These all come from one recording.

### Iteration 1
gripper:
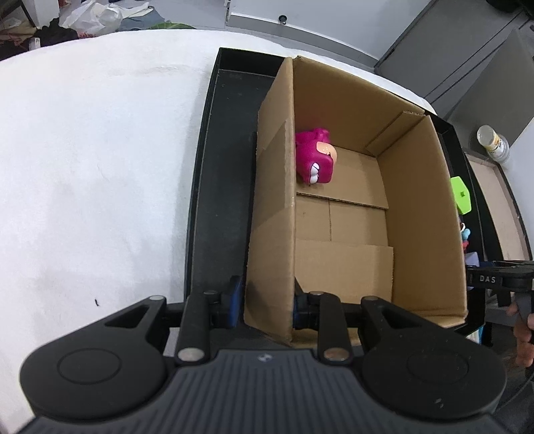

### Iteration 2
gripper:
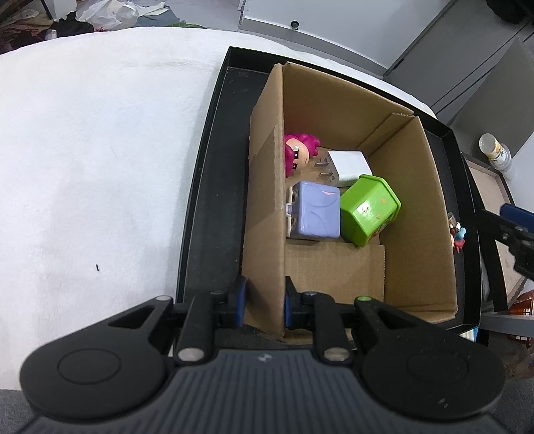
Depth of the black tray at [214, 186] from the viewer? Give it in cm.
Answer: 22.5 cm
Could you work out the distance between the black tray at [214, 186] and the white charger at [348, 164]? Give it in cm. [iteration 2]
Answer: 13.5 cm
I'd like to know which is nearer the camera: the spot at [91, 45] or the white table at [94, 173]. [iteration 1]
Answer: the white table at [94, 173]
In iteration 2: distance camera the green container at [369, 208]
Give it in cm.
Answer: 20.1 cm
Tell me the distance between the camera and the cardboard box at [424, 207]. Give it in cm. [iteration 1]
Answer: 19.1 cm
